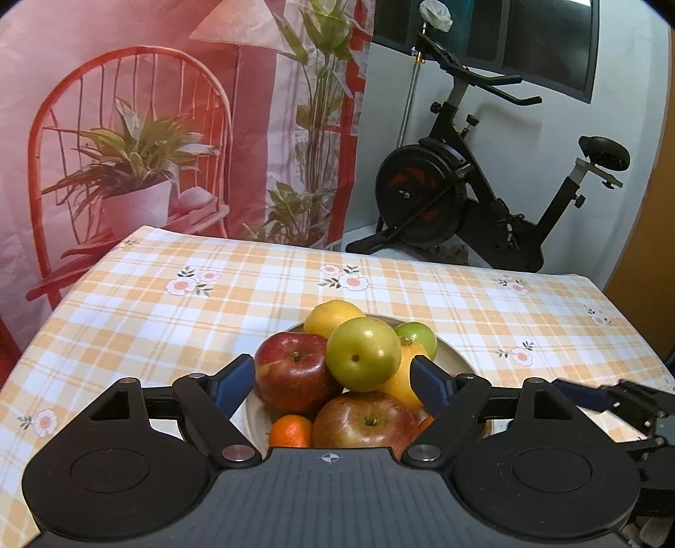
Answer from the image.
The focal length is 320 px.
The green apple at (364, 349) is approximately 1.8 inches in width.
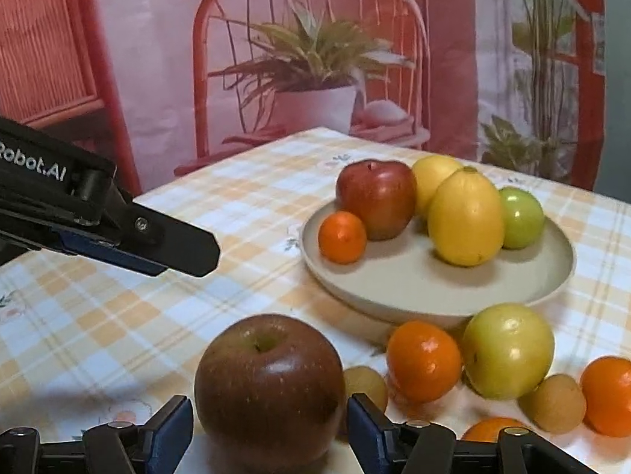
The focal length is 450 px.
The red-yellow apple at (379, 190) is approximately 2.3 inches in width.
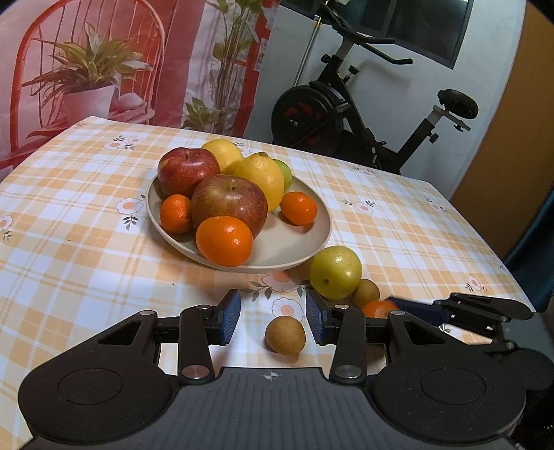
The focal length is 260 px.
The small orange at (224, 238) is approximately 1.6 inches in width.
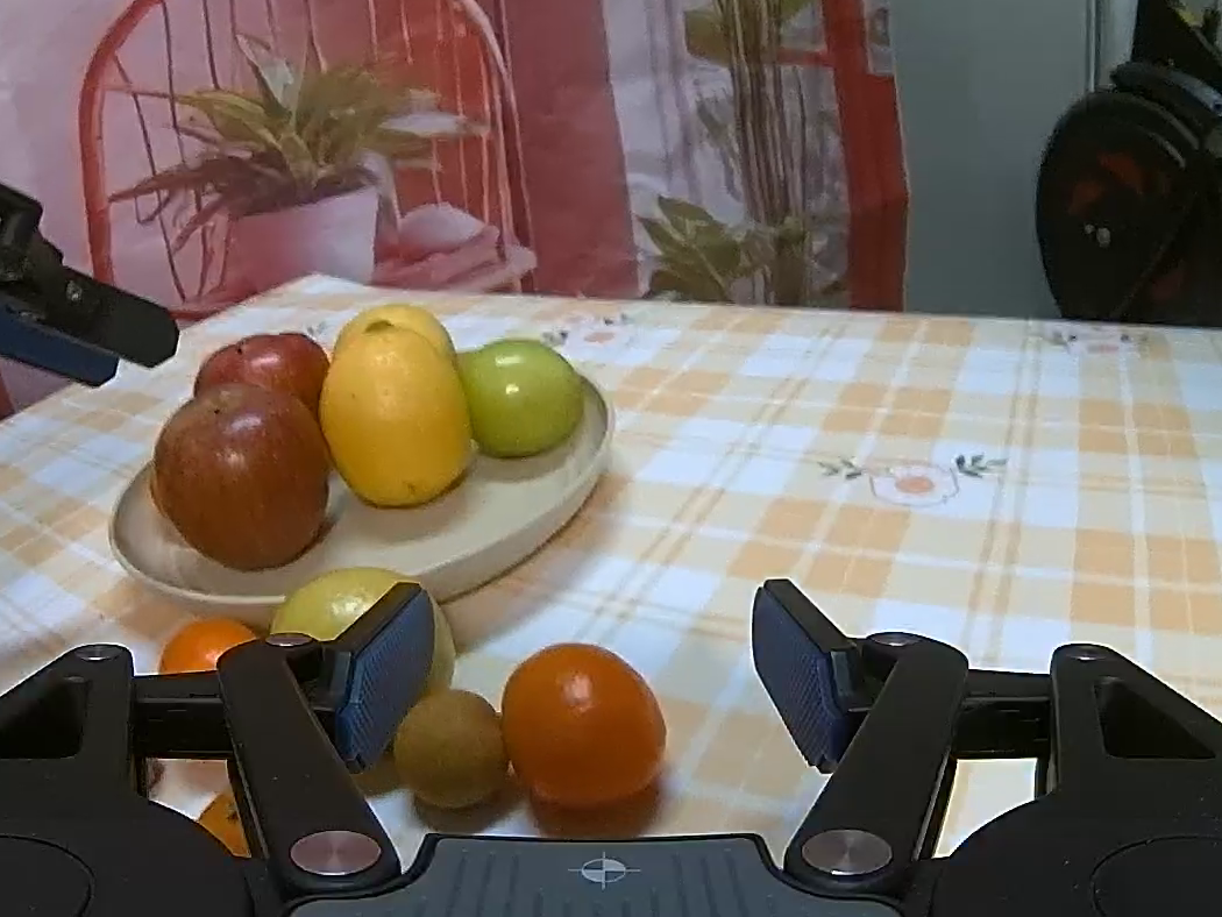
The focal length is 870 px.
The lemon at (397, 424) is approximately 2.0 inches in width.
